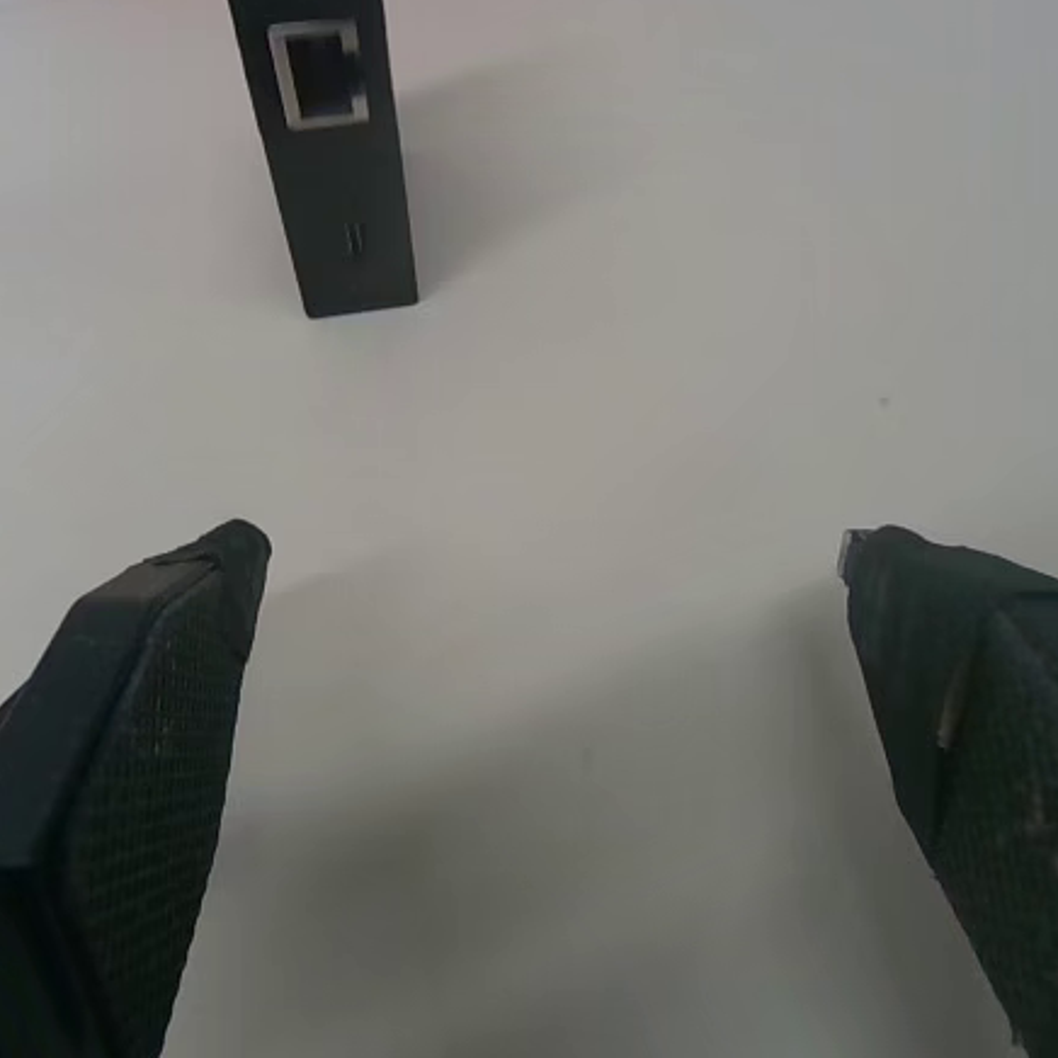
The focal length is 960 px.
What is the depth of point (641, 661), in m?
0.121
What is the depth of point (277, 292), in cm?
17.1
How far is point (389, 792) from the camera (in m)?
0.110
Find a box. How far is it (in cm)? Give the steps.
Position in the image: (326, 98)
Opposite edges: (255, 108), (392, 92)
Apparent span = sqrt((392 - 255)^2 + (108 - 92)^2) = 138 px
Physical span: about 2.0 cm
Depth = focal length * physical span / apparent span = 960 * 2.0 / 138 = 13.9 cm
